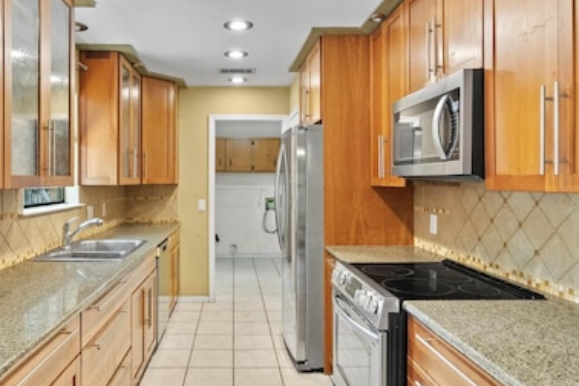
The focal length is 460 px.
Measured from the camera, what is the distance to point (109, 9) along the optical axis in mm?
2577

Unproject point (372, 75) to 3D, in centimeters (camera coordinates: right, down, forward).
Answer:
(55, -80, 316)

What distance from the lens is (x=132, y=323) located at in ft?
8.56

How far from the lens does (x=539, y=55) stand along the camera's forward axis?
1.52 metres

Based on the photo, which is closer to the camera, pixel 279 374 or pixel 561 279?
pixel 561 279

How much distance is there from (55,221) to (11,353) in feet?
6.18

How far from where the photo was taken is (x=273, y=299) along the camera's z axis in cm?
513

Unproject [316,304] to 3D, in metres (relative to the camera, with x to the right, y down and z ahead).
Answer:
(0.17, 0.76, 3.21)

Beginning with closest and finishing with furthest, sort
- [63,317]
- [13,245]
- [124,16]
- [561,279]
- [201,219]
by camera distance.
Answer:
1. [63,317]
2. [561,279]
3. [13,245]
4. [124,16]
5. [201,219]

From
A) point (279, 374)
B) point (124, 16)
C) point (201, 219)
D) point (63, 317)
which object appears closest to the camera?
point (63, 317)

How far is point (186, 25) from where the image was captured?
9.50ft

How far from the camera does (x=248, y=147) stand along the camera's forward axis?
7.62m

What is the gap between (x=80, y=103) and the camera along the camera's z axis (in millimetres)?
3390

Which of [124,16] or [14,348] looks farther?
[124,16]

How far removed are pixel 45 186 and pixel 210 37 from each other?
1681mm

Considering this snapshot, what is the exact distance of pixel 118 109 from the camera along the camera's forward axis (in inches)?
136

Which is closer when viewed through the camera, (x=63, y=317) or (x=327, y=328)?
(x=63, y=317)

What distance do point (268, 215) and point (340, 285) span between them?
5.48 meters

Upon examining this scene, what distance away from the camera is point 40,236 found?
261 cm

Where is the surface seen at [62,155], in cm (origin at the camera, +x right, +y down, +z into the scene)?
(-120, -20, 225)

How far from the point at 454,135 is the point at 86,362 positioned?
1.76m

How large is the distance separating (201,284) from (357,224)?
232 cm

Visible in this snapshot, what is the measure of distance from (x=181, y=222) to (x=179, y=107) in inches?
49.1
